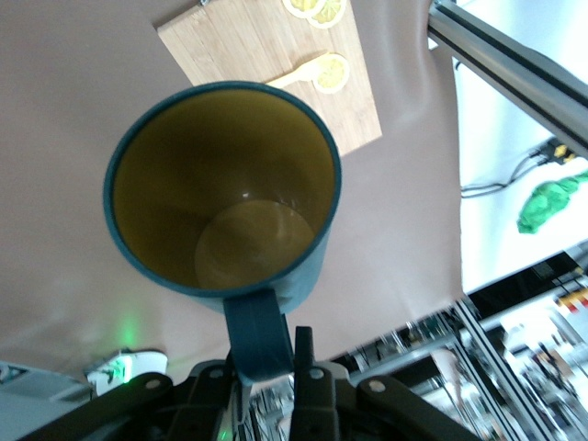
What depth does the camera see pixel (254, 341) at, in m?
0.116 m
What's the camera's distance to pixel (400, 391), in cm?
10.8 cm
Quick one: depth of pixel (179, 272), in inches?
6.8 in
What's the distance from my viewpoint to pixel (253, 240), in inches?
8.2 in
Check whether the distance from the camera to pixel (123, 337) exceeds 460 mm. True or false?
true
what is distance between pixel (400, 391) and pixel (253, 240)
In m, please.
0.123 m
